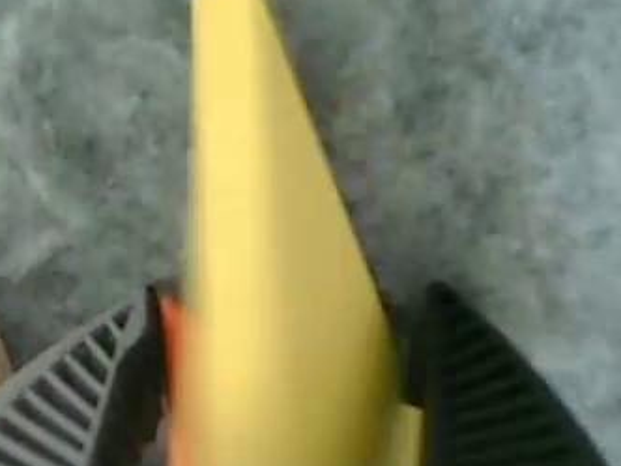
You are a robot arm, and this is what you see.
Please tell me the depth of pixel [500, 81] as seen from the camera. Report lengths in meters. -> 0.118
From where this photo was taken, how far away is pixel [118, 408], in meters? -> 0.100
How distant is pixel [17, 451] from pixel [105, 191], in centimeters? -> 3.8
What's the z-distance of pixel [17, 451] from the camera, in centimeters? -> 9.1
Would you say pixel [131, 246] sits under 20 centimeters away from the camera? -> yep
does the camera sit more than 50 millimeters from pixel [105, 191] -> yep
